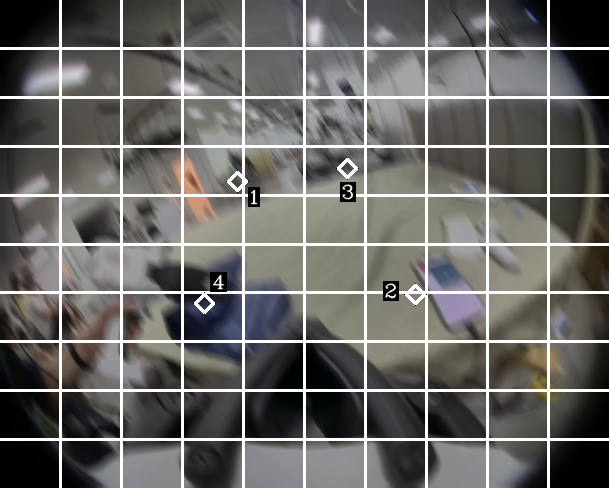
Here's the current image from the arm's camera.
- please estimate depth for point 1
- 7.055 m.
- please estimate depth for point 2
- 0.249 m.
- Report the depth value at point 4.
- 0.236 m.
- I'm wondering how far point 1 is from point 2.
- 7.940 m.
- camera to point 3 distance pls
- 3.795 m.
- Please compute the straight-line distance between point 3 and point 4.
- 4.141 m.
